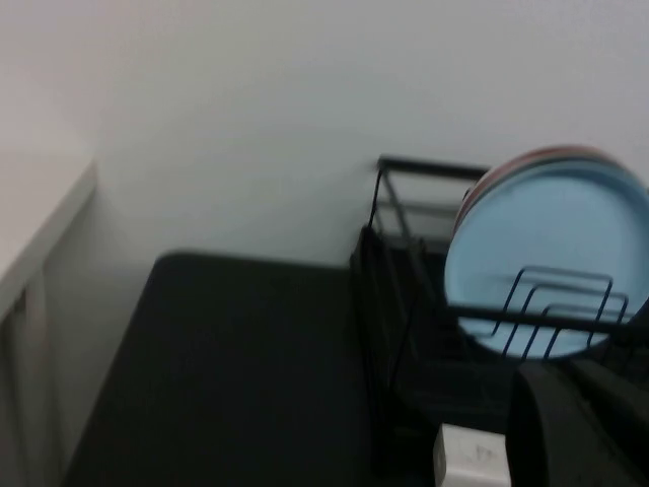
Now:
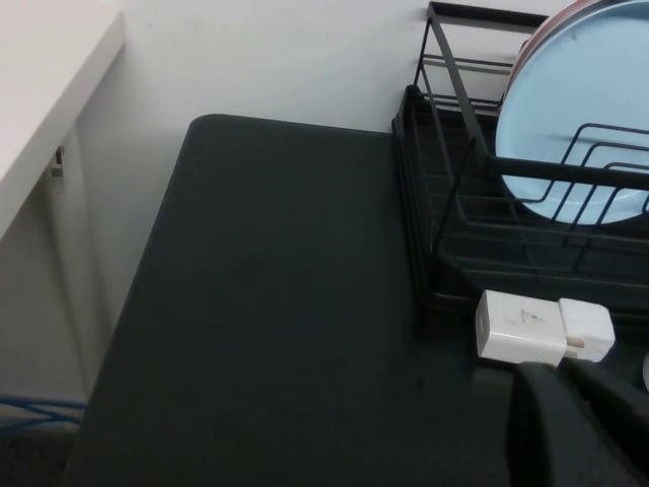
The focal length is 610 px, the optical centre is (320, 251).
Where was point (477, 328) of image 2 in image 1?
[434, 463]
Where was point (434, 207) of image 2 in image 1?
[391, 342]
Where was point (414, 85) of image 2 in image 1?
[369, 227]
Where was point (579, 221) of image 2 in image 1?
[528, 354]
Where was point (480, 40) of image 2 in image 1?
[427, 188]
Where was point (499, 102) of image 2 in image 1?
[446, 244]
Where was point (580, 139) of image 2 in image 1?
[522, 281]
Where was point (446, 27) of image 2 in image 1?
[396, 179]
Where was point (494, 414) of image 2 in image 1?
out of view
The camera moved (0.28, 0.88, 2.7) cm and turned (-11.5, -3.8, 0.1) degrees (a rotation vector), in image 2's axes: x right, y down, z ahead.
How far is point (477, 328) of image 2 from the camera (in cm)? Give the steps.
Match in image 1: (434, 463)
Lens distortion: small
With the camera's turn undone = (434, 463) rotated by (11.5, 3.8, -0.1) degrees = (470, 335)
Parallax in x = 470 - 477 = -7 px, too small to triangulate
Depth ≈ 45.3 cm
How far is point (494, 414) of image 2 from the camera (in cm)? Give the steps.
Match in image 1: out of view, so can't triangulate
Depth ≈ 39.9 cm
